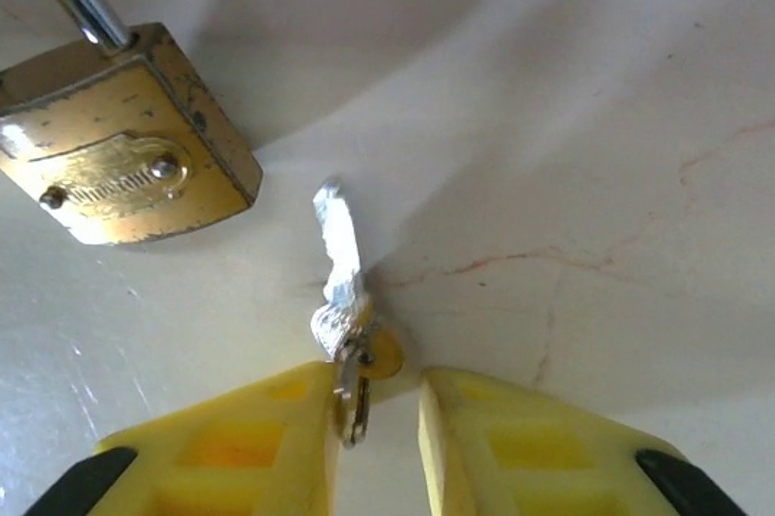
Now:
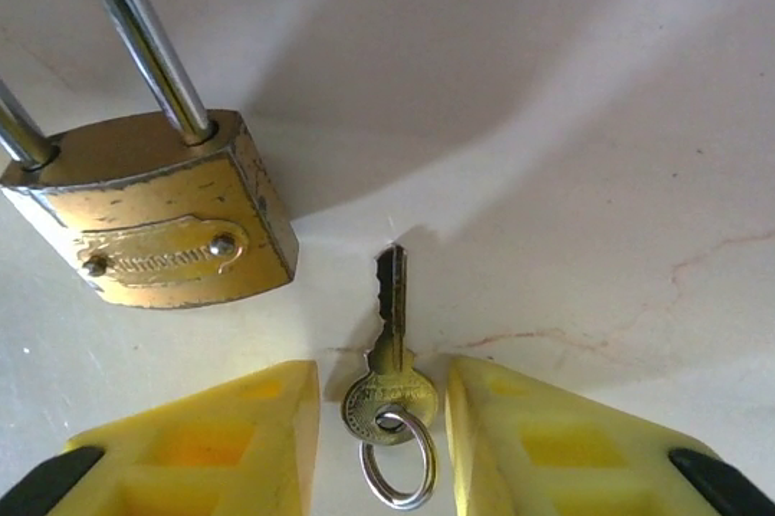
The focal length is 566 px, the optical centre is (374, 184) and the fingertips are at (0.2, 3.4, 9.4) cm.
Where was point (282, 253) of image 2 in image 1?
[234, 175]
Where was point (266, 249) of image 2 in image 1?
[213, 170]
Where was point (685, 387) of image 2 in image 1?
[710, 307]
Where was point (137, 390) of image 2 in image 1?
[136, 335]
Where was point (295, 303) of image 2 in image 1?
[269, 238]
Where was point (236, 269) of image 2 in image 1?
[187, 193]
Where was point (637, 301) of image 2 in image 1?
[642, 209]
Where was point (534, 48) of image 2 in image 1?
out of view
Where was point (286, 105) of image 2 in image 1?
[236, 27]
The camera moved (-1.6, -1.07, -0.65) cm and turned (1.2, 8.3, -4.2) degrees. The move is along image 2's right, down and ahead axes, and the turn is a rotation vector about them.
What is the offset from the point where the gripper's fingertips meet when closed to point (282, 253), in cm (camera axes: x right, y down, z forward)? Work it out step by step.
Same point in image 1: (234, 175)
Lens distortion: small
With the camera's turn undone = (234, 175) rotated by (-1.2, -8.3, 4.2) degrees = (144, 173)
Disparity in x = 144 − 282 = -138 px
Pixels from centre = 144 − 374 = -230 px
Depth = (focal length × move right − pixels from centre × move ahead) / disparity = (566 × (-1.6) − (-230) × (-0.65)) / (-138) = (-905.6 − 149.5) / (-138) = -1055.1 / (-138) = 7.6 cm
Right of the camera = (x − centre x) × depth / focal length = (282 − 374) × 7.6 / 566 = -1.2 cm
Down from the camera = (y − centre y) × depth / focal length = (253 − 184) × 7.6 / 566 = 0.9 cm
From the fingertips = (right, down, depth) − fingertips = (-1.2, 0.9, 7.6) − (0.2, 3.4, 9.4) = (-1.4, -2.5, -1.8) cm
Is that point where the fingertips would close? no
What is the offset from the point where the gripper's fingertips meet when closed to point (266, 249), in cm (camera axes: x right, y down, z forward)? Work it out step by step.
Same point in image 1: (213, 170)
Lens distortion: small
With the camera's turn undone = (213, 170) rotated by (-1.2, -8.3, 4.2) degrees = (121, 166)
Disparity in x = 121 − 266 = -145 px
Pixels from centre = 121 − 374 = -253 px
Depth = (focal length × move right − pixels from centre × move ahead) / disparity = (566 × (-1.6) − (-253) × (-0.65)) / (-145) = (-905.6 − 164.45) / (-145) = -1070.05 / (-145) = 7.4 cm
Right of the camera = (x − centre x) × depth / focal length = (266 − 374) × 7.4 / 566 = -1.4 cm
Down from the camera = (y − centre y) × depth / focal length = (249 − 184) × 7.4 / 566 = 0.8 cm
From the fingertips = (right, down, depth) − fingertips = (-1.4, 0.8, 7.4) − (0.2, 3.4, 9.4) = (-1.6, -2.6, -2.0) cm
Is that point where the fingertips would close? no
